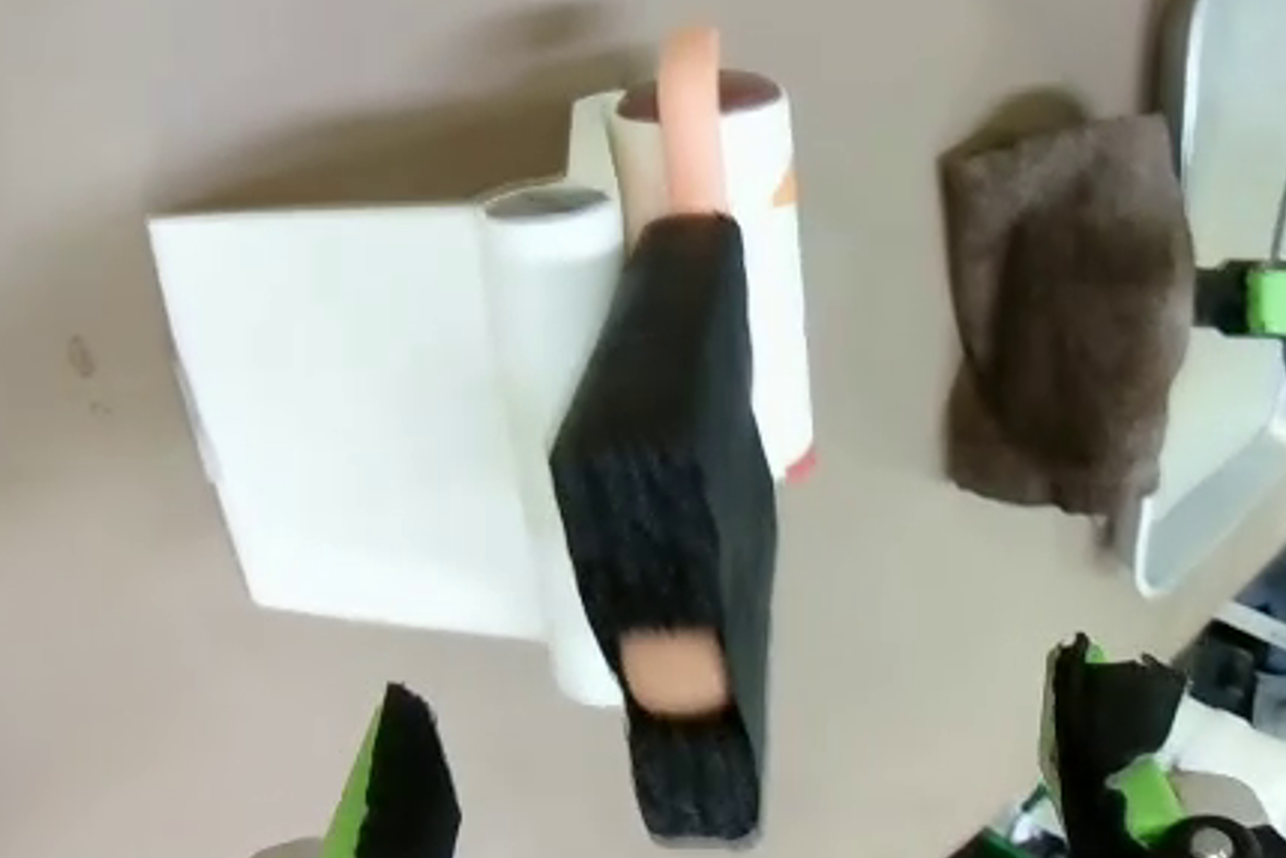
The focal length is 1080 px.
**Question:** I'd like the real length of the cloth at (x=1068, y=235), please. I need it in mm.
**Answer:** around 150 millimetres

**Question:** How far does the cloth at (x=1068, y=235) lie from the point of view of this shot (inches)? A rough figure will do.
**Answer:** Estimated at 15 inches.

